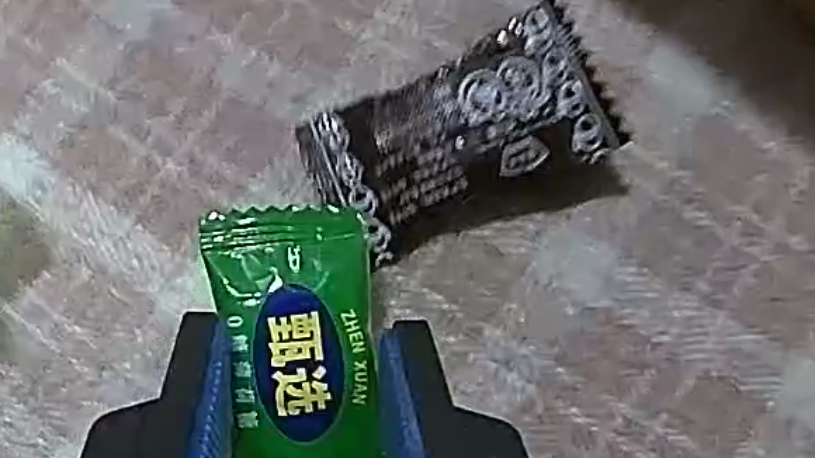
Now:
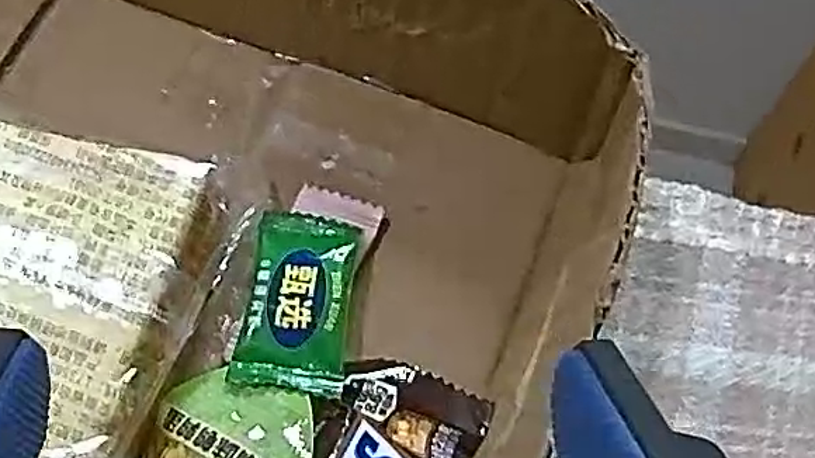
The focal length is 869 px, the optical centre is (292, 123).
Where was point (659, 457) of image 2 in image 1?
on the gripper
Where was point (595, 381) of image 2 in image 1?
on the gripper
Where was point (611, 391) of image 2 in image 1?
on the gripper
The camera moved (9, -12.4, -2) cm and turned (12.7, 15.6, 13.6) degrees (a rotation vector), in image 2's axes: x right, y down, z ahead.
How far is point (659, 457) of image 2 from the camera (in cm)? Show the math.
In image 1: it moves with the camera, so can't triangulate
Depth by eye ≈ 8.5 cm
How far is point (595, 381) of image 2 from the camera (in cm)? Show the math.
In image 1: it moves with the camera, so can't triangulate
Depth by eye ≈ 10.2 cm
